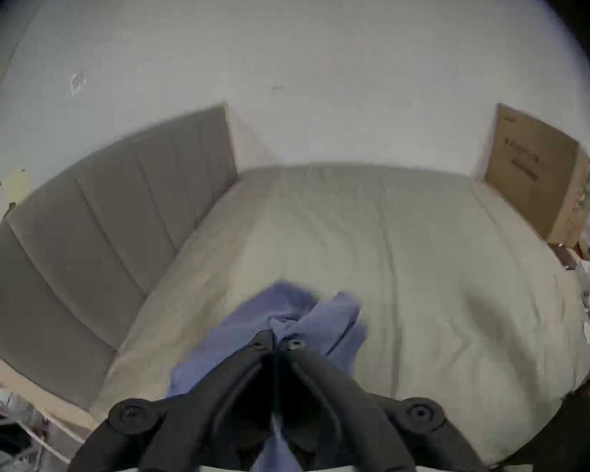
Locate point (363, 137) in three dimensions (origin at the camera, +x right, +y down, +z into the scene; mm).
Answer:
(340, -483, 904)

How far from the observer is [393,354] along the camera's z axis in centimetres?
28.0

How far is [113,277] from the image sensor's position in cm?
29.5

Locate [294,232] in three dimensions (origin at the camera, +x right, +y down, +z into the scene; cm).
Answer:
(-0.2, -1.0, 56.1)

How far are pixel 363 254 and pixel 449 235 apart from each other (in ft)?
0.995

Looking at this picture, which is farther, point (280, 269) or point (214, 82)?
point (214, 82)

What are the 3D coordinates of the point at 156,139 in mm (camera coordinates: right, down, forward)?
(-345, -255, 407)

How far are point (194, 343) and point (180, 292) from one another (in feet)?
0.484

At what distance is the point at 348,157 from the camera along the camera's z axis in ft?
3.204

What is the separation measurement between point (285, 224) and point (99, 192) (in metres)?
0.478

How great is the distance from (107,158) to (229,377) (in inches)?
17.86

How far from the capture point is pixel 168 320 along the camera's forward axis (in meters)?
0.354

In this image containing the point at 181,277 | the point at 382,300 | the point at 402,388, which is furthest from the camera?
the point at 181,277

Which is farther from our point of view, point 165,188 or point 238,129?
point 238,129

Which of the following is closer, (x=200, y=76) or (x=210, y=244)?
(x=210, y=244)

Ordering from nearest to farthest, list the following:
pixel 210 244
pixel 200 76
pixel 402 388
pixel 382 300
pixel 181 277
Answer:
pixel 402 388
pixel 382 300
pixel 181 277
pixel 210 244
pixel 200 76

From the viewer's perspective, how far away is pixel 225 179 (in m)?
0.830

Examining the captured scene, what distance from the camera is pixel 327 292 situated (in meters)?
0.396

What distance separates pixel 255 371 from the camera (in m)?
0.069

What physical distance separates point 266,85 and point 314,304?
93.9cm

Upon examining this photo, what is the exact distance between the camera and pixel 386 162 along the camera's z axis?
968 millimetres

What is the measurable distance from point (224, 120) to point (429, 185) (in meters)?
0.954

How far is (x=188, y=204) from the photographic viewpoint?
0.572 metres
